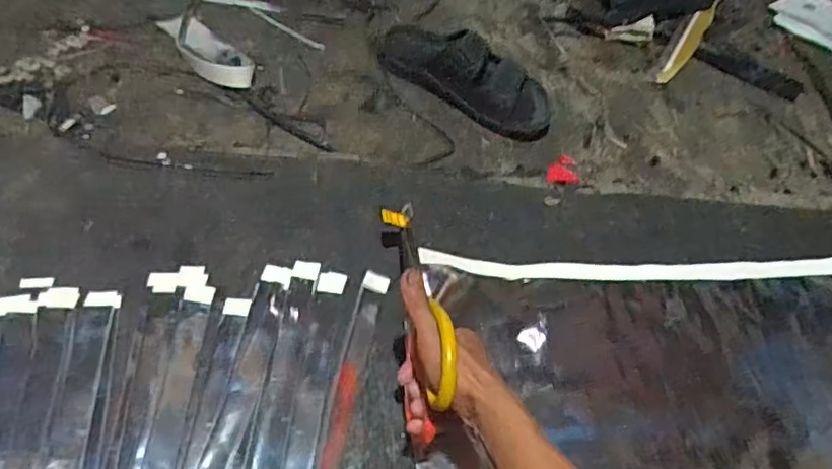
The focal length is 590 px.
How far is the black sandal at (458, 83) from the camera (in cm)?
84.5
